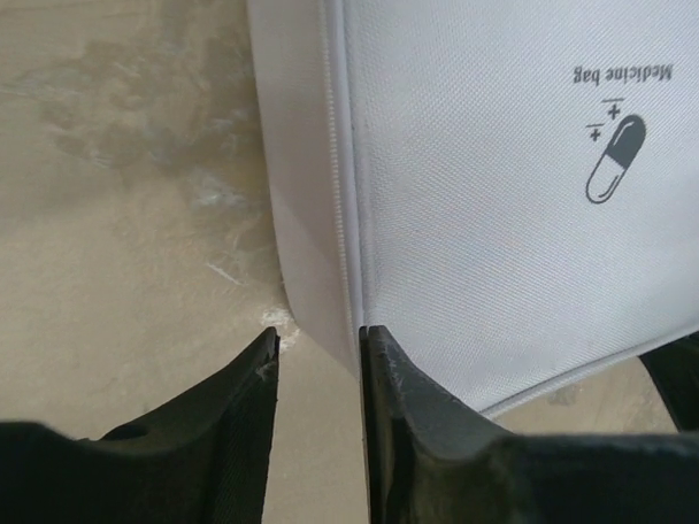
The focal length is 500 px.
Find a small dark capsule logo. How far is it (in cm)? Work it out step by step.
Pixel: (625, 141)
Opposite edges: (592, 202), (640, 117)
Size in the image = sqrt((640 - 592)^2 + (202 - 117)^2) = 98 px
Physical size: about 4.2 cm
Depth = focal length * physical size / size in the image = 500 * 4.2 / 98 = 21.4 cm
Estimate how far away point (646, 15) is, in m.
0.197
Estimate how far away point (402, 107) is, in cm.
16.0
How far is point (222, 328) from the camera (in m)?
0.243
